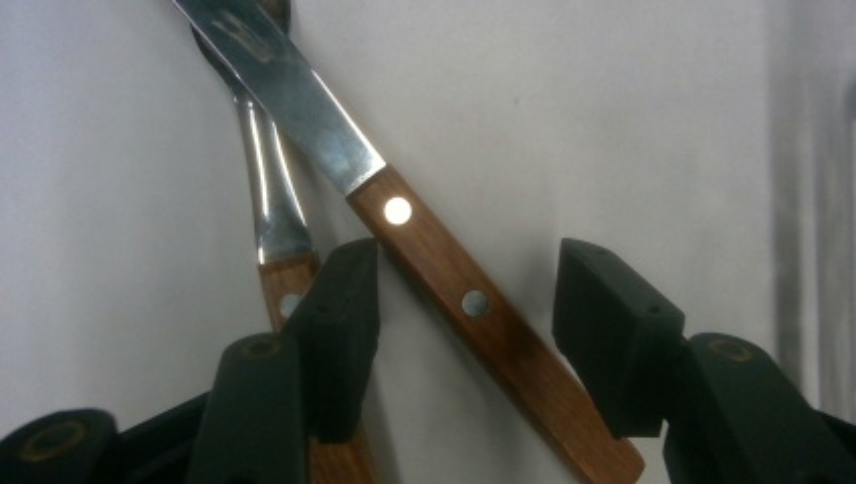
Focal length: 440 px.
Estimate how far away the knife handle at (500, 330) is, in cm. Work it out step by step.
True size ≈ 1.3 cm
Edge pixels: (475, 352), (518, 315)
Size in pixels = √((518 − 475)² + (352 − 315)²) = 57 px
Distance = focal length × true size ÷ size in pixels = 440 × 1.3 ÷ 57 = 10.0 cm
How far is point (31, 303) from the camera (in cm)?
10.7
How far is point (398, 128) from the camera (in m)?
0.110
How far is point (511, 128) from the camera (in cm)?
11.1
